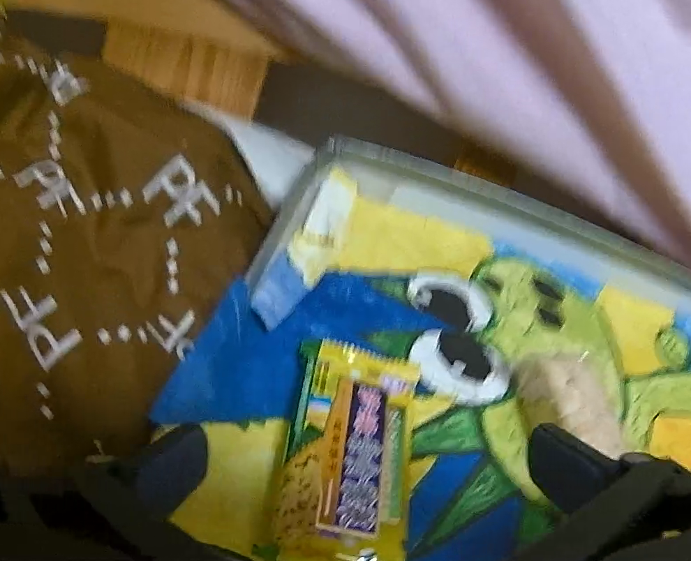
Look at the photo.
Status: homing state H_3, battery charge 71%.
Input: Distance of the shallow box at pixel (504, 192) from the lens?
Output: 32.8 centimeters
Input: How far are pixel (675, 411) and the shallow box at pixel (504, 192) from each other?
Output: 18.3 centimeters
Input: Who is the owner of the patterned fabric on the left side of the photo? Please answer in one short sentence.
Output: The photo does not indicate who owns the fabric.
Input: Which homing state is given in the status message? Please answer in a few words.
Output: Homing state H_3.
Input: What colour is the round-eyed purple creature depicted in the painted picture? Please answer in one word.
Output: Green.
Input: Estimate the real-world distance between pixel (138, 407) and pixel (15, 73).
Output: 17.5 centimeters
Input: Checking: how far is pixel (200, 275) from my camera right now?
Output: 24.7 centimeters
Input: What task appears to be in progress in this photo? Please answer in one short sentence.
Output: The gripper appears to be picking up or placing a wrapped snack packet in a tray.
